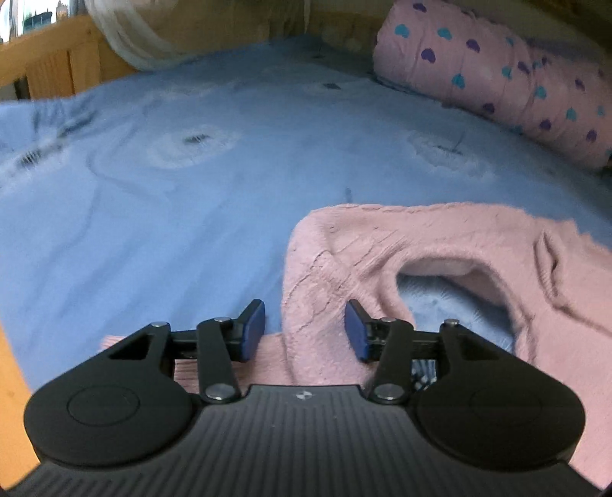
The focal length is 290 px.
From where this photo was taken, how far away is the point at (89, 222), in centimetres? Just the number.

20.6

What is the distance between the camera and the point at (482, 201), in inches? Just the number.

11.8

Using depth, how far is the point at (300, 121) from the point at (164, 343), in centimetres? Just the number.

41.1

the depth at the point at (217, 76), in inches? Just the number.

24.1

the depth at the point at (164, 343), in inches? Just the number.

3.2

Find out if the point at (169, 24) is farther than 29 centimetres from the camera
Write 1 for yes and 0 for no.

1

